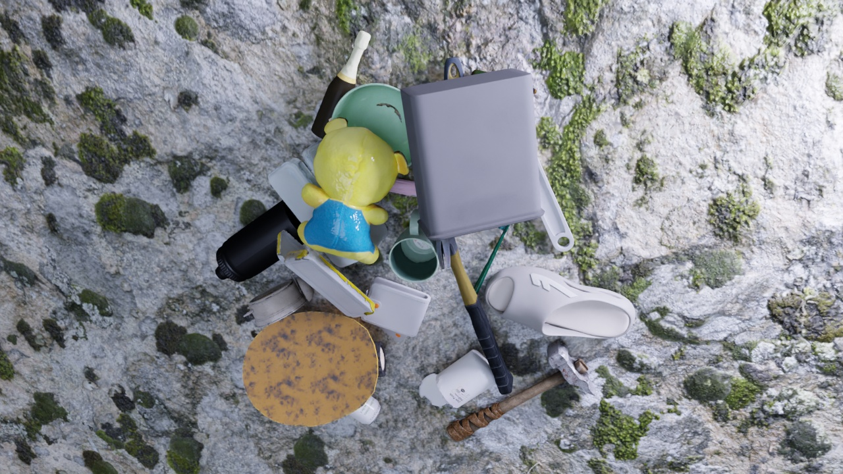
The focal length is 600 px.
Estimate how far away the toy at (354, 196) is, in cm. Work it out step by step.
Opposite edges: (369, 129), (325, 253)
Physical size ≈ 20.6 cm
Size in pixels = √((369 - 325)² + (253 - 129)²) = 132 px
Depth = focal length · physical size / size in pixels = 600 · 20.6 / 132 = 93.6 cm
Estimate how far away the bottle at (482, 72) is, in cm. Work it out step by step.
Opposite edges: (471, 71), (537, 91)
Physical size ≈ 10.9 cm
Size in pixels = √((537 - 471)² + (91 - 71)²) = 69 px
Depth = focal length · physical size / size in pixels = 600 · 10.9 / 69 = 94.8 cm
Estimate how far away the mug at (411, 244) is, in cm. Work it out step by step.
Opposite edges: (415, 210), (415, 281)
Physical size ≈ 12.4 cm
Size in pixels = 281 - 210 = 71 px
Depth = focal length · physical size / size in pixels = 600 · 12.4 / 71 = 104.8 cm
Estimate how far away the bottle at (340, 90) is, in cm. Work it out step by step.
Opposite edges: (370, 34), (314, 134)
Physical size ≈ 18.7 cm
Size in pixels = √((370 - 314)² + (134 - 34)²) = 115 px
Depth = focal length · physical size / size in pixels = 600 · 18.7 / 115 = 97.6 cm
